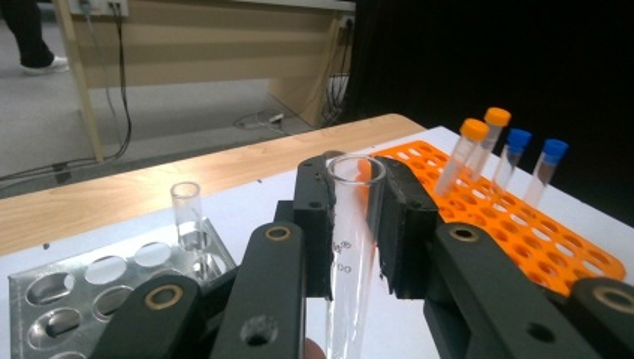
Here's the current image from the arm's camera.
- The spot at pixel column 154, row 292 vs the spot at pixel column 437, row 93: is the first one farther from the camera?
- No
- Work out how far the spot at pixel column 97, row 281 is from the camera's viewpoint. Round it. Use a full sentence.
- The camera sees the spot at pixel column 97, row 281 at a depth of 16 cm.
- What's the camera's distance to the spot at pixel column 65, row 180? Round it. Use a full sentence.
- From the lens, the spot at pixel column 65, row 180 is about 128 cm away.
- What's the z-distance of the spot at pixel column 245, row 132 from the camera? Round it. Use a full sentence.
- Looking through the camera, the spot at pixel column 245, row 132 is about 183 cm away.
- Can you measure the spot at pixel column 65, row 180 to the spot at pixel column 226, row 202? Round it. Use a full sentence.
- The 3D distance between the spot at pixel column 65, row 180 and the spot at pixel column 226, row 202 comes to 131 cm.
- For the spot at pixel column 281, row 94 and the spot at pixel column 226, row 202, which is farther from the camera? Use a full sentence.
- Between the spot at pixel column 281, row 94 and the spot at pixel column 226, row 202, the object deeper in the scene is the spot at pixel column 281, row 94.
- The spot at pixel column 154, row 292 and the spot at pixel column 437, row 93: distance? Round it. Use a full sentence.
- The estimated distance from the spot at pixel column 437, row 93 to the spot at pixel column 154, row 292 is 136 cm.
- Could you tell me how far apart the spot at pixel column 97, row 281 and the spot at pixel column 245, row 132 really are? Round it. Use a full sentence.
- The direct distance between the spot at pixel column 97, row 281 and the spot at pixel column 245, row 132 works out to 172 cm.
